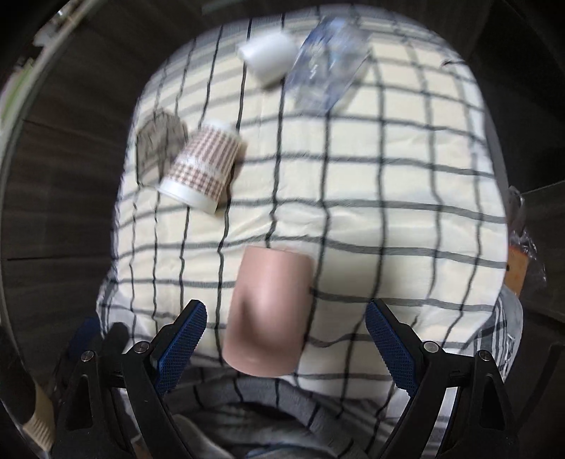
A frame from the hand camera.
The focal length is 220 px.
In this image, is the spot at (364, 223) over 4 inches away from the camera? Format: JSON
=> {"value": true}
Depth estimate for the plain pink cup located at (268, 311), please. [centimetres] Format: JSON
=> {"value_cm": 15.8}
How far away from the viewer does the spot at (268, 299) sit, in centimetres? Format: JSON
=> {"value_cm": 16.0}
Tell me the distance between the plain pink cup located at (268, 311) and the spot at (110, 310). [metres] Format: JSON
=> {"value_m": 0.330}
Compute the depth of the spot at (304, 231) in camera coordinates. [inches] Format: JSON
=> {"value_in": 8.4}
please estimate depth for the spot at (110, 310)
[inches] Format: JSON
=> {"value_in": 11.0}
